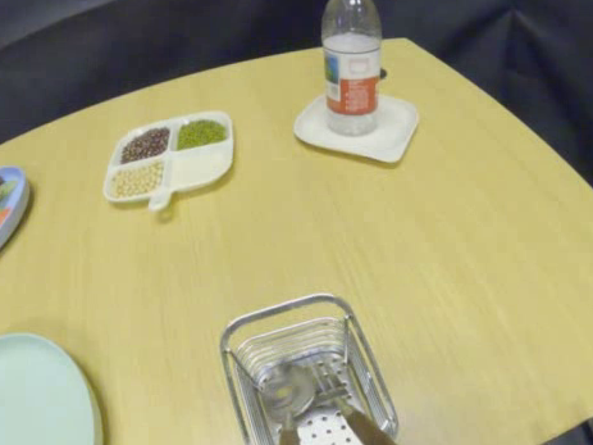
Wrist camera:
Q1. Of the divided tray seen at column 170, row 158 and the counter seen at column 471, row 246, which one is farther from the camera?
A1. divided tray

Q2. Of pixel column 60, row 196 and the plate seen at column 19, row 431, which one is farther from the camera?
A2. pixel column 60, row 196

Q3. Of pixel column 178, row 385 and pixel column 359, row 187, which one is farther from the camera?
A3. pixel column 359, row 187

Q4. Of pixel column 483, row 361 and pixel column 222, row 219, which one is farther from the camera?
A4. pixel column 222, row 219

Q5. Quick check: how far is the counter seen at column 471, row 246 from the plate seen at column 19, row 431? Give it in metres. Just the number.
A5. 0.460

Q6. Report the depth value at pixel column 437, row 319. Give it in metres. Just the number.
A6. 0.310

Q7. Give the depth of pixel column 179, row 354 relative to the camera. Give it in metres. Just the number.
A7. 0.314

